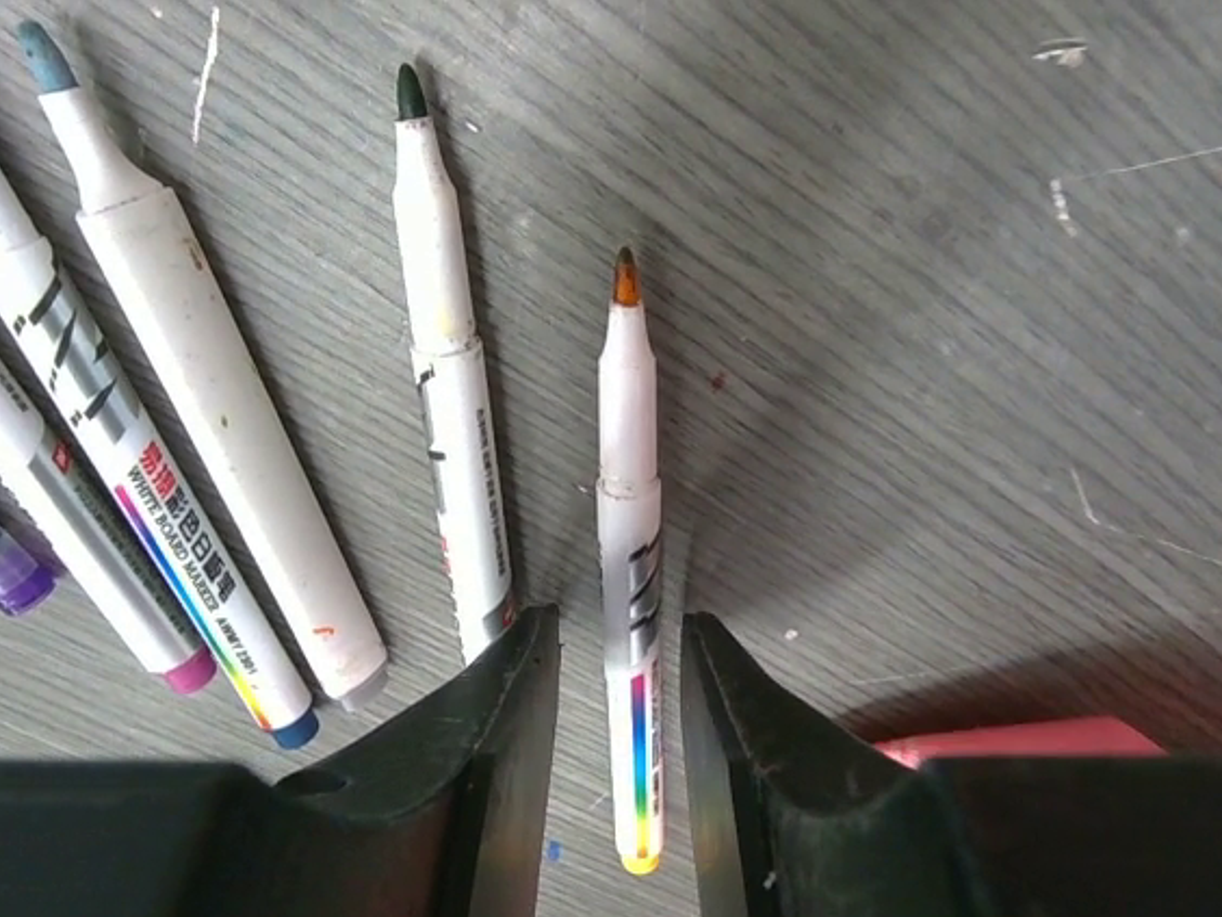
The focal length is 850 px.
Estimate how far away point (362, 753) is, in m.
0.084
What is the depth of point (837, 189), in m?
0.110
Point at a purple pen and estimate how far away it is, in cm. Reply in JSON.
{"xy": [7, 575], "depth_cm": 14.9}
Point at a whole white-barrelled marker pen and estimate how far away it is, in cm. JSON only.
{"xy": [137, 233], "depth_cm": 10.9}
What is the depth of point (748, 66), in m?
0.102
